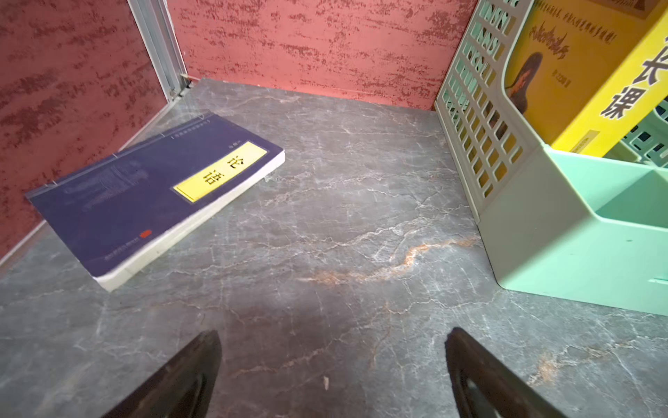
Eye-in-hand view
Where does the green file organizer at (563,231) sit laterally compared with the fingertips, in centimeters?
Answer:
right: 14.7
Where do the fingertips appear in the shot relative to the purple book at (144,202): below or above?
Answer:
below
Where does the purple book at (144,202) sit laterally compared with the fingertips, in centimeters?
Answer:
left: 16.0
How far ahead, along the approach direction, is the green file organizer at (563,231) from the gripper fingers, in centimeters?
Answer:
6.4
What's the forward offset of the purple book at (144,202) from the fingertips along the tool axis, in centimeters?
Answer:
11.9
